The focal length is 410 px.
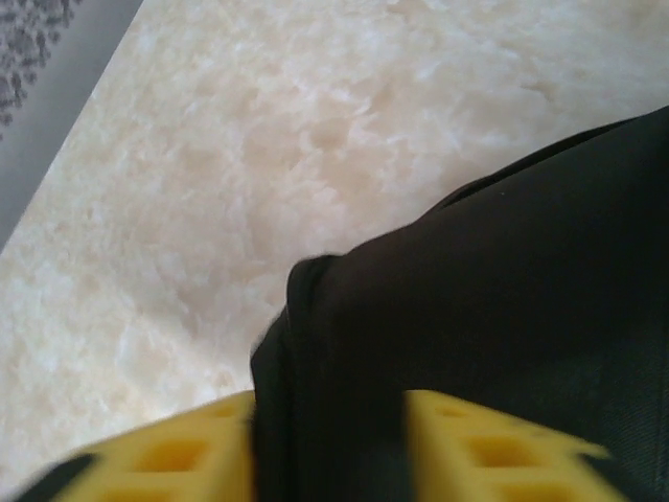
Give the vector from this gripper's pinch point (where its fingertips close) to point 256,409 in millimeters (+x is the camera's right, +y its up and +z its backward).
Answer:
(-17, 3, 8)

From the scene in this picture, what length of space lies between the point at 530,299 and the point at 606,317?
0.111 feet

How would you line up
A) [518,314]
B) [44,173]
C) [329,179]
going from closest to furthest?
[518,314] → [329,179] → [44,173]

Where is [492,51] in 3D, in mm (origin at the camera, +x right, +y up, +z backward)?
(135, 174, -348)

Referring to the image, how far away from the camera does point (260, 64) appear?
0.43 metres

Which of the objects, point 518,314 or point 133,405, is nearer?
point 518,314

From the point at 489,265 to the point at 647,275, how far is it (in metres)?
0.07

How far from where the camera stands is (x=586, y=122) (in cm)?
30.7

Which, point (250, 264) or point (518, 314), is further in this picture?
point (250, 264)

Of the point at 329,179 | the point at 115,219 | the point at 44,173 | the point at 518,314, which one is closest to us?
the point at 518,314

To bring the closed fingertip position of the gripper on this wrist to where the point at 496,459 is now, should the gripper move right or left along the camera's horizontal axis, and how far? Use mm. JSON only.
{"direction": "right", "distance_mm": 28}

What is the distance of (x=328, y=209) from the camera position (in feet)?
1.19

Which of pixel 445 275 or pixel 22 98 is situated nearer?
pixel 445 275

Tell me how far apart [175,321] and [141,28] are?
0.39 m

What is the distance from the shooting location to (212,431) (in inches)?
2.82

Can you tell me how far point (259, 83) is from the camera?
0.43 metres

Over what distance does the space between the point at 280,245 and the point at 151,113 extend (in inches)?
9.85

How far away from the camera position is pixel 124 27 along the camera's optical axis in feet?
1.83

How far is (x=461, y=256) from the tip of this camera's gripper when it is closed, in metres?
0.13

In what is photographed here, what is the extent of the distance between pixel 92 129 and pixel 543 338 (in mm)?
543

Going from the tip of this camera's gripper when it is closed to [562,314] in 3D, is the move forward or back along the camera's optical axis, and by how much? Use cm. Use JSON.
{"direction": "forward", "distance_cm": 9.6}

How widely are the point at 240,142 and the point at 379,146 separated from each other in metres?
0.15

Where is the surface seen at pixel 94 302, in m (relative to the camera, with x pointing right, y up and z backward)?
(-0.253, -0.050, -0.429)

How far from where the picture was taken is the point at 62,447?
15.58 inches

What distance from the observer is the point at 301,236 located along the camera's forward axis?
0.36 metres

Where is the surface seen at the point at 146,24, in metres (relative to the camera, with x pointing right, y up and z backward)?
(-0.241, 0.296, -0.521)

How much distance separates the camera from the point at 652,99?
29.6 cm
